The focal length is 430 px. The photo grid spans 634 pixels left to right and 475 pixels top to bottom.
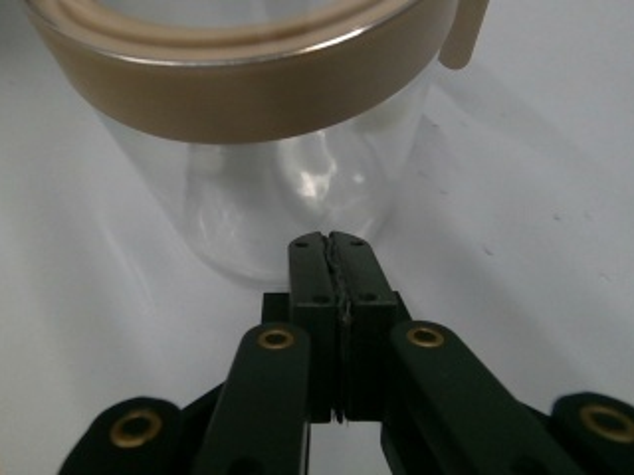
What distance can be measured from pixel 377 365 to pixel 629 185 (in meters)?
0.130

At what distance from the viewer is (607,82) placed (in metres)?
0.173

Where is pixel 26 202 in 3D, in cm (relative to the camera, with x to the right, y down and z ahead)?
(-10.8, -1.3, 15.3)

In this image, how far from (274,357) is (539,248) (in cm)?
11.3

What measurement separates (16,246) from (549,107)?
203 mm

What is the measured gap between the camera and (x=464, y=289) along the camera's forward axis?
5.45 inches

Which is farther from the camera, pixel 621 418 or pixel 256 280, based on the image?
pixel 256 280

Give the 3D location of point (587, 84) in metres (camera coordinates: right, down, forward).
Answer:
(0.105, -0.060, 0.173)

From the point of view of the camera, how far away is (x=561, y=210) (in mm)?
150

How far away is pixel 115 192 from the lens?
0.155 metres

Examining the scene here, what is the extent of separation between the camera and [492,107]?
169mm

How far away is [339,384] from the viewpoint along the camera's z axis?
0.078 metres

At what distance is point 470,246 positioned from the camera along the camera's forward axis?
0.475 ft

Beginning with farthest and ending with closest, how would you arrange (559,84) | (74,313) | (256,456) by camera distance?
(559,84) > (74,313) > (256,456)

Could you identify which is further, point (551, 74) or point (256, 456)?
point (551, 74)

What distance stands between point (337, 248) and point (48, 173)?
0.418 feet

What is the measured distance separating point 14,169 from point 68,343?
77 mm

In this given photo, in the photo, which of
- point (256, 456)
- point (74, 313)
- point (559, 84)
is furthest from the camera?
point (559, 84)

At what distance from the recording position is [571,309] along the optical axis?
5.34 inches

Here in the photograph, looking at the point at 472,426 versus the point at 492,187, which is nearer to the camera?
the point at 472,426

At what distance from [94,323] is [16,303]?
29 millimetres

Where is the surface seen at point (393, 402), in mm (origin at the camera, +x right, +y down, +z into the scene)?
(12, 27, 72)

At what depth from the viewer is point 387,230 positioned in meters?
0.147
